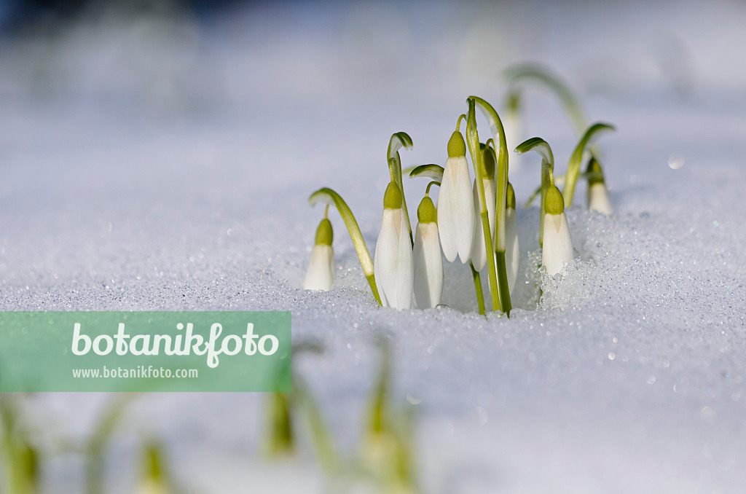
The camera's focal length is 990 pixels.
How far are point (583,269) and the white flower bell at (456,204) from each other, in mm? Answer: About 37mm
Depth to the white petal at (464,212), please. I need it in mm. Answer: About 207mm
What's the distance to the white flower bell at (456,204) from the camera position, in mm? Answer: About 207mm
